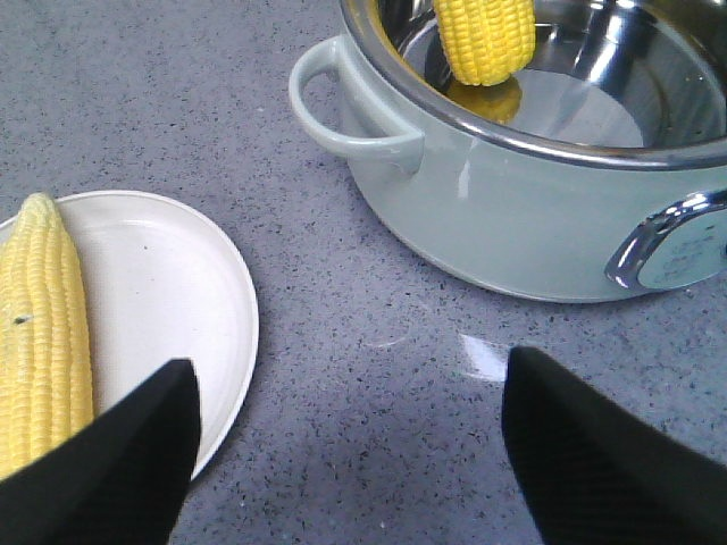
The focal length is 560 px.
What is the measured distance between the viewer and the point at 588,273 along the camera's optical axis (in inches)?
10.14

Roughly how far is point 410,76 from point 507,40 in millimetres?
95

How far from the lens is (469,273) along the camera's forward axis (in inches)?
11.43

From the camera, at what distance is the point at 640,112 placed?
1.153ft

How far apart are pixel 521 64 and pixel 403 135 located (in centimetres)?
12.1

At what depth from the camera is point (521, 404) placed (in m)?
0.110

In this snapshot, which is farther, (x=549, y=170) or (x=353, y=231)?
(x=353, y=231)

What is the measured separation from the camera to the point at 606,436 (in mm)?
82

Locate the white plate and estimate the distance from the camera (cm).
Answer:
(170, 296), 33.0 cm

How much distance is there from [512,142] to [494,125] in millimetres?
11

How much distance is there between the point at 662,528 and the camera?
6.5 cm

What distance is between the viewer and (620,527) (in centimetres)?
7.5

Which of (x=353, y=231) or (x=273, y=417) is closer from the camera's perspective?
(x=273, y=417)

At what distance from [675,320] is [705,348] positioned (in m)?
0.020

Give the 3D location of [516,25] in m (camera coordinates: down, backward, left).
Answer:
(-0.118, -0.299, -0.088)

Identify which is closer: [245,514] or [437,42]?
[245,514]

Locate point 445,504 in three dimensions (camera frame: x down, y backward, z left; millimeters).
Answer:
(124, -275, -47)

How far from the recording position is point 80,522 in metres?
0.069
